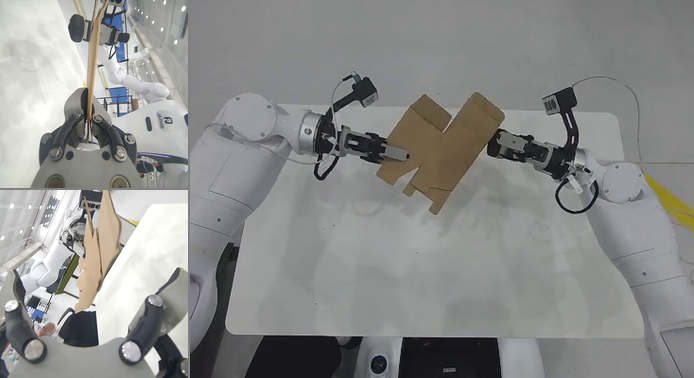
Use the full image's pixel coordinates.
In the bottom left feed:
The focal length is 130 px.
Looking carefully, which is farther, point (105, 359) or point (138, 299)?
point (138, 299)

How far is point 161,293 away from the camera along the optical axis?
0.269 ft

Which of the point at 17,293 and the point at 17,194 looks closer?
the point at 17,293

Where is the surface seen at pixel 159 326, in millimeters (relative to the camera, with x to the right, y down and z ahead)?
(34, 22, 71)

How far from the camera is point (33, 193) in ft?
15.568

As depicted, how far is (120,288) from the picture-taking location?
1.884 ft

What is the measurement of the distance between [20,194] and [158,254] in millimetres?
5892

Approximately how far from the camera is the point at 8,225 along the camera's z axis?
471.9cm

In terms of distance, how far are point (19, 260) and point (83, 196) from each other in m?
6.706

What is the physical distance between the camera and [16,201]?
4.304 meters

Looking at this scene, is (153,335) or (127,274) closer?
(153,335)

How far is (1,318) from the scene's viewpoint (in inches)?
3.16

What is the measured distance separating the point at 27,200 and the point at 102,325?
627.3 cm

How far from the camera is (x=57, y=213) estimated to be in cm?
568.4

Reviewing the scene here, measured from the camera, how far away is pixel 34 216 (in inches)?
229.85

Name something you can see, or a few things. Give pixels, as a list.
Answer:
- carton [103, 238]

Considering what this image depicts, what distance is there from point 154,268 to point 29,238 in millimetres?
7329

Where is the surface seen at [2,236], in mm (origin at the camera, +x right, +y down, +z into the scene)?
(-3769, -1888, 4785)
